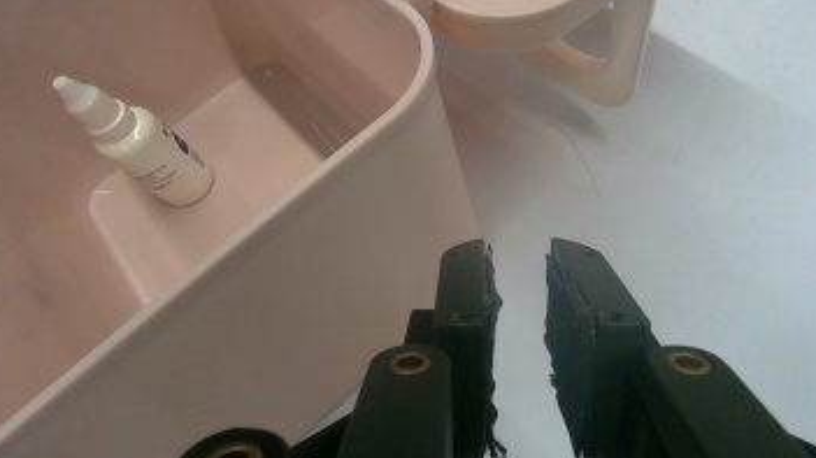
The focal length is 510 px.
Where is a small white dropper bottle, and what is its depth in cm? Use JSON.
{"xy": [140, 149], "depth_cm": 23.7}
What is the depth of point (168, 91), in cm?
28.9
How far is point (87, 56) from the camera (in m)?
0.25
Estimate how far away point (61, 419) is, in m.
0.11
